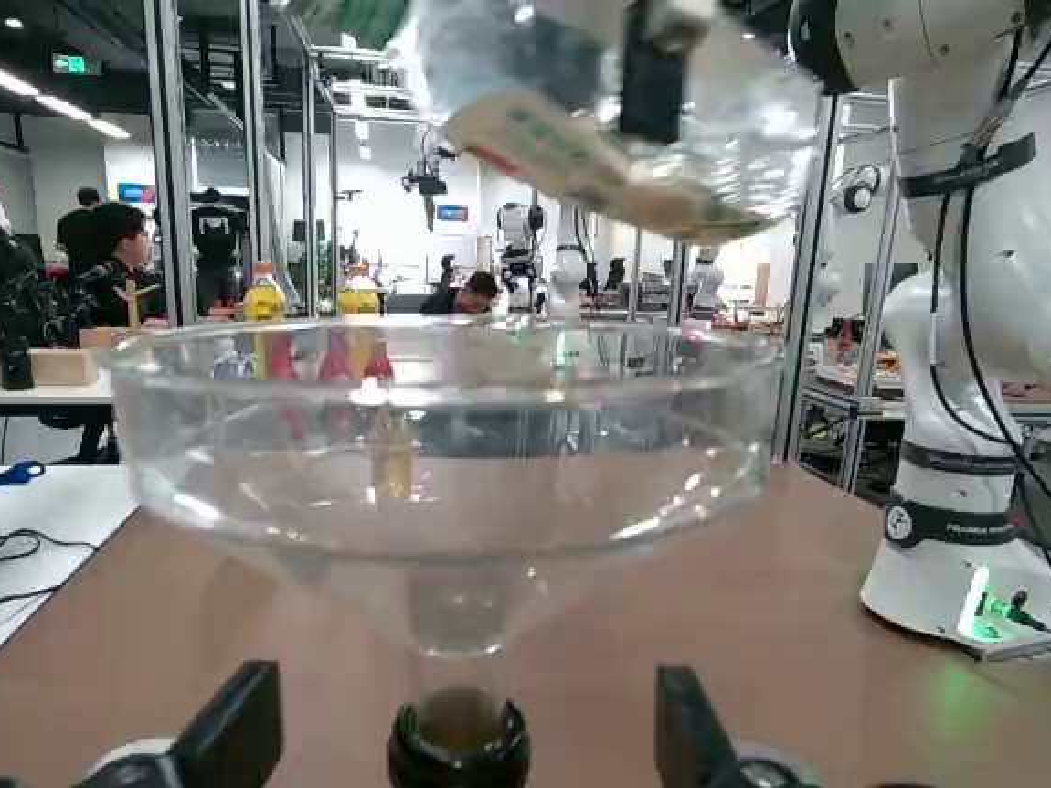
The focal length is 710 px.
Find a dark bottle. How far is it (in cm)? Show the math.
Pixel: (459, 750)
Edge pixels: (392, 783), (525, 783)
Span in pixels = 525 - 392 = 133 px
True span ≈ 2.7 cm
Distance = focal length × true span / span in pixels = 710 × 2.7 / 133 = 14.4 cm
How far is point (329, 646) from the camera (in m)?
0.721
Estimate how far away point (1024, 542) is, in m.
0.754
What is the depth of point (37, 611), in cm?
77.0
